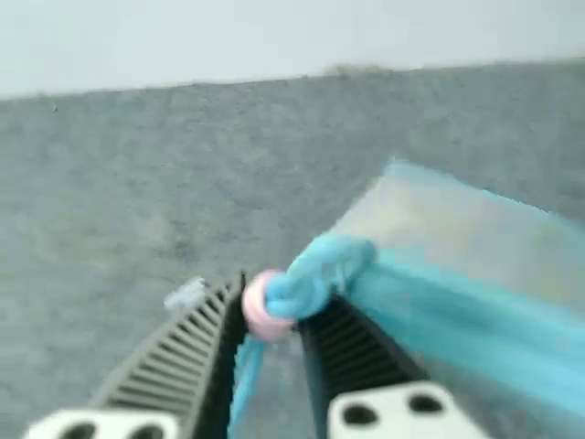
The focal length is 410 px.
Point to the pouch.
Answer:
[475, 265]

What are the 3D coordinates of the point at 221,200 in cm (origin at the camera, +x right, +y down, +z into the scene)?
(-4.6, -1.4, 29.2)

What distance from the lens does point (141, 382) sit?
0.264 feet

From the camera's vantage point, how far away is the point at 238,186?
0.983ft

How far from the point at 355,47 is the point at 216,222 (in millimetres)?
224

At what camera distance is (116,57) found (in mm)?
397

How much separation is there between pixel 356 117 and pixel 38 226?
0.835 ft

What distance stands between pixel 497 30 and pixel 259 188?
0.273 m

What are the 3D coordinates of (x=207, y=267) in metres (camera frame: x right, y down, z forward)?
(-0.051, 0.030, 0.265)

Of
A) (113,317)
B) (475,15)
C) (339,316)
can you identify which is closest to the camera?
(339,316)

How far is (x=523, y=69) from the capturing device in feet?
1.259

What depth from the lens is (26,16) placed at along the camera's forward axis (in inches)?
14.63

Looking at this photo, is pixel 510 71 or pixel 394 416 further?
pixel 510 71

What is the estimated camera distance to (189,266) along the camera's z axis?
26.5cm

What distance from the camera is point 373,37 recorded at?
38.1 cm

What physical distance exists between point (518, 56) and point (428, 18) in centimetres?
10.0

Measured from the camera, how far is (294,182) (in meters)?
0.304

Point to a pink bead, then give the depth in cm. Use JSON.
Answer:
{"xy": [263, 312], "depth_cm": 10.1}

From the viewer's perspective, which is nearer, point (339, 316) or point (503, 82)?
point (339, 316)
